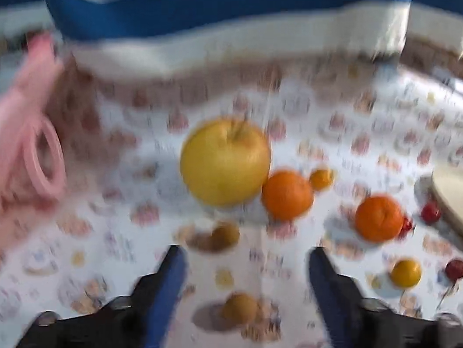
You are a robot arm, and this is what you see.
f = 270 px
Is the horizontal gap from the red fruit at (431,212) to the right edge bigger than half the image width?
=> No
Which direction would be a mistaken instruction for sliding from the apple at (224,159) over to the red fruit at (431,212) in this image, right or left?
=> Left
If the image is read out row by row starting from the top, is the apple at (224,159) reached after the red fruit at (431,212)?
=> No
